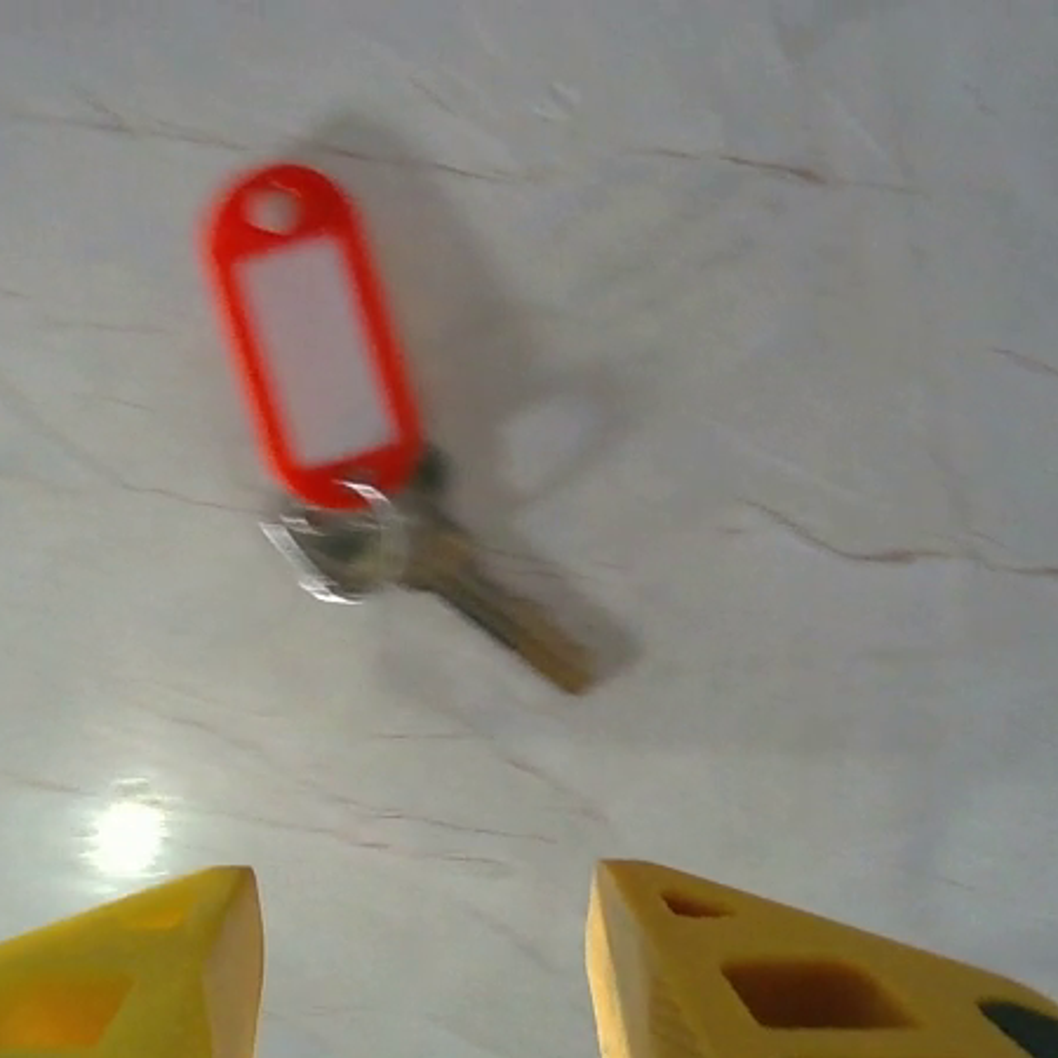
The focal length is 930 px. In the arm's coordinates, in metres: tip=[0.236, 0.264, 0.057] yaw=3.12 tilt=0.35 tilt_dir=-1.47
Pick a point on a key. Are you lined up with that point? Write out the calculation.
Key: at (492, 600)
Spot straight below the gripper: (435, 763)
Gap right in the picture ≈ 0.008 m
Gap up in the picture ≈ 0.025 m
Picture right, in the arm's axes = (cos(yaw), sin(yaw)) = (cos(3.12), sin(3.12)) = (-1.000, 0.022)
Picture up, in the arm's axes = (-sin(yaw), cos(yaw)) = (-0.022, -1.000)
Move = gap right * picture right + gap up * picture up = 0.008 * (-1.000, 0.022) + 0.025 * (-0.022, -1.000) = (-0.009, -0.025) m
New position = tip + move = (0.236, 0.264) + (-0.009, -0.025) = (0.227, 0.239) m
Distance to move = sqrt((-0.009)^2 + (-0.025)^2) = 0.027 m
Lined up (within 0.02 m)? 0.027 >= 0.02, so no
